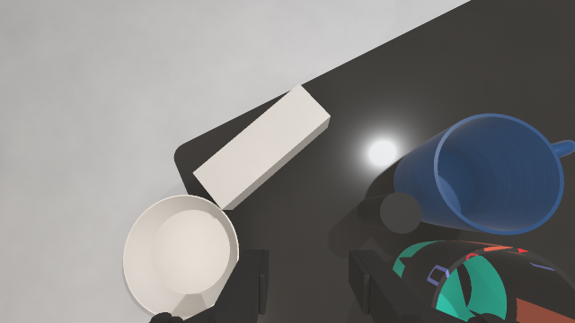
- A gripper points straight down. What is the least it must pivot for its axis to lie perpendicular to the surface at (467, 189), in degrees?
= 0
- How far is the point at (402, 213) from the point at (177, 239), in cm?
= 20.6
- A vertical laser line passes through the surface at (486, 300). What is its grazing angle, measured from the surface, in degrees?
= 8
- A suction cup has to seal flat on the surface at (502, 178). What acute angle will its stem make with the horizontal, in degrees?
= 1
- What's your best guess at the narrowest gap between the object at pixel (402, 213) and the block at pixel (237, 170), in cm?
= 7.8
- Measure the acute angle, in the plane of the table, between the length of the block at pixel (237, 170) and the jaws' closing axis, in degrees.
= 41
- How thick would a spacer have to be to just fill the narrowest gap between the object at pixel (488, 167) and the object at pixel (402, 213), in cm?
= 1.2
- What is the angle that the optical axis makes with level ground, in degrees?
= 79
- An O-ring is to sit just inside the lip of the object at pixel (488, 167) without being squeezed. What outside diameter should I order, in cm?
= 7.5
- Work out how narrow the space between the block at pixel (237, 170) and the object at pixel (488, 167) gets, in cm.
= 7.8
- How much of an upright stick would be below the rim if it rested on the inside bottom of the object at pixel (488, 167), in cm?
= 8.4
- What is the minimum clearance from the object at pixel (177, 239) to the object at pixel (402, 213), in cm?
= 11.3
